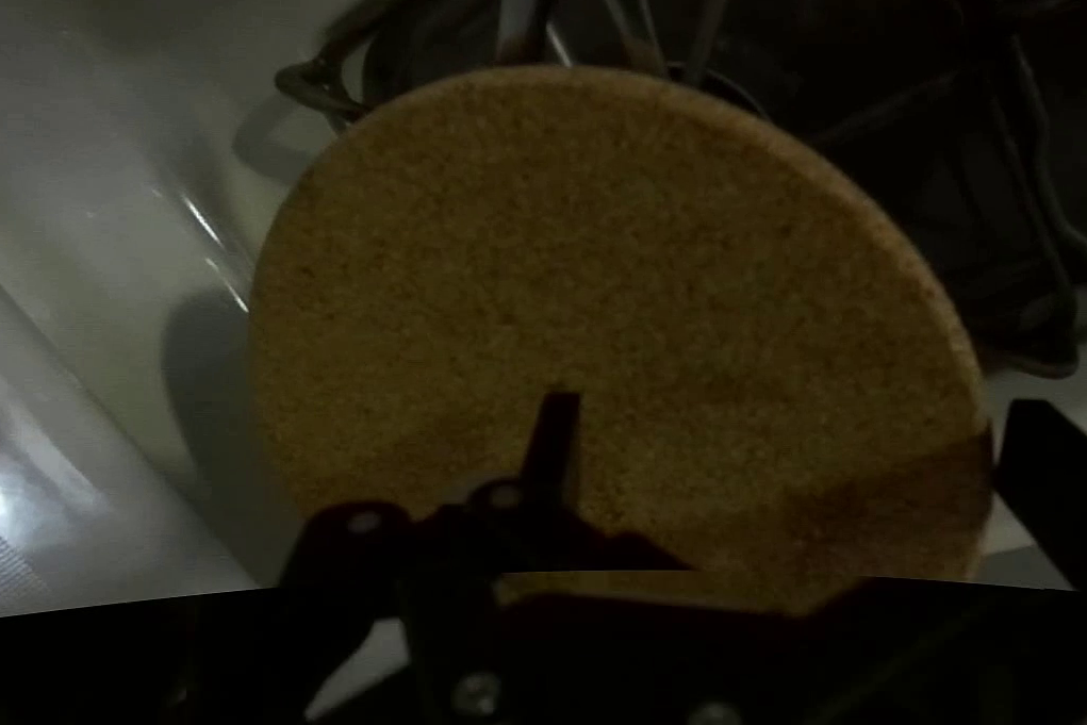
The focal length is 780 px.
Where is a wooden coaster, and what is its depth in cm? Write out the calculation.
Location: (559, 228)
Edge pixels: (264, 249), (979, 396)
Size in pixels = sqrt((979 - 264)**2 + (396 - 249)**2) = 730 px
Actual size ~ 16.4 cm
Distance from the camera = focal length * actual size / size in pixels = 780 * 16.4 / 730 = 17.5 cm
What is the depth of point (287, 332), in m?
0.20
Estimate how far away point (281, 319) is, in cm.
19.7
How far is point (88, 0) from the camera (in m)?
0.30
